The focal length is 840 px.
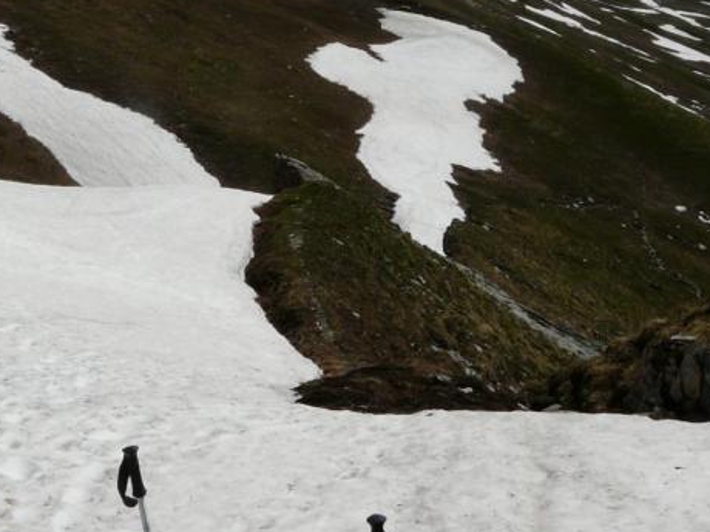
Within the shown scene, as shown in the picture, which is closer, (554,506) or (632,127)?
(554,506)

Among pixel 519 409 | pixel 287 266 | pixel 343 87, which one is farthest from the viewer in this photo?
pixel 343 87

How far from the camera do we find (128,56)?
5321 centimetres

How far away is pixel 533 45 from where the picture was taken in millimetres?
76044

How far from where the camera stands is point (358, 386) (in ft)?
68.6

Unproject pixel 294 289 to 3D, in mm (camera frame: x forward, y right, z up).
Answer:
(30269, -2110, -736)

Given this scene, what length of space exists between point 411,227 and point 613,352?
23.6m

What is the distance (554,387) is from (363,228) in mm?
14967

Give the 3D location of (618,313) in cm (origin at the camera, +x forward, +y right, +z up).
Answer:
(4625, 1465, -257)

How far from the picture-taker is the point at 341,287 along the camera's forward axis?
3129cm

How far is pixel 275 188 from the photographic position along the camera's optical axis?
45983mm

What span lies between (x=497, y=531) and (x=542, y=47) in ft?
229

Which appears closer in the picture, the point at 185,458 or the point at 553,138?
the point at 185,458

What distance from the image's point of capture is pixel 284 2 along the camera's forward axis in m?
69.4

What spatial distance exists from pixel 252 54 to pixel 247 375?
41495mm

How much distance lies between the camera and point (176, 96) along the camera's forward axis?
167ft

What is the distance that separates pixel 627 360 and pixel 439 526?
9.47 metres

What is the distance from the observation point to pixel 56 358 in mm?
19720

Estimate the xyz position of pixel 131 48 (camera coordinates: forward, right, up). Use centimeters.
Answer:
(5432, -1450, 1431)

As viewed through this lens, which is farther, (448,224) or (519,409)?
(448,224)

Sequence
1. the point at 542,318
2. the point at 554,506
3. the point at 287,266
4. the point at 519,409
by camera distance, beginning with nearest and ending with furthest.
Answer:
the point at 554,506
the point at 519,409
the point at 287,266
the point at 542,318

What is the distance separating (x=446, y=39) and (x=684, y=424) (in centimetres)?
5866

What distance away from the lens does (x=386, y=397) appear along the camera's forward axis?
20.6m
